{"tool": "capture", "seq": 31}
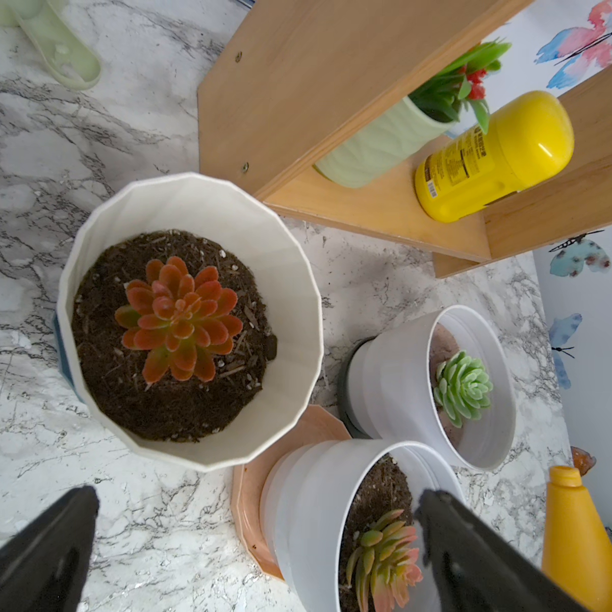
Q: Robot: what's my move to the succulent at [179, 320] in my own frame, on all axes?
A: 0.040 metres to the left, 0.004 metres up and 0.094 metres forward
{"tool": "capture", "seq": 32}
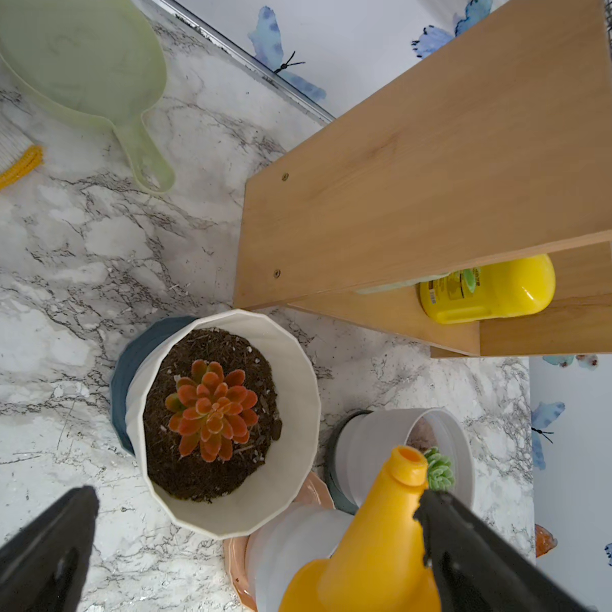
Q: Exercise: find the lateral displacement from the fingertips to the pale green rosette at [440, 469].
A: 0.188 metres to the right
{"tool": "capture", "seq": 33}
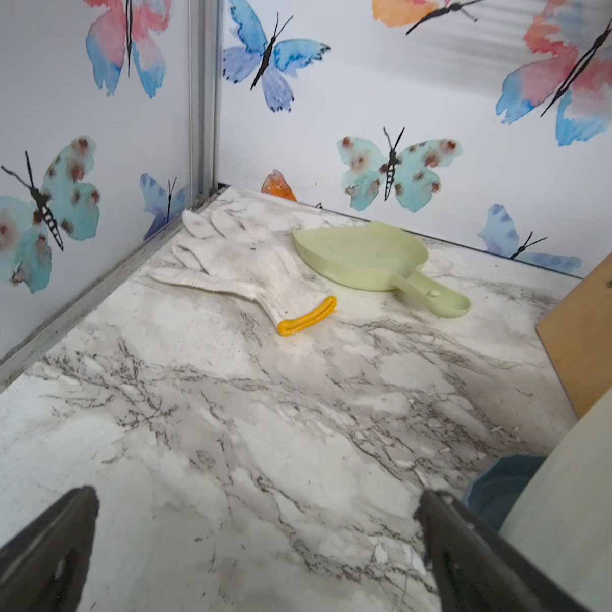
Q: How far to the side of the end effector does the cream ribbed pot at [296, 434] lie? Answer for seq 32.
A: 0.032 metres to the right
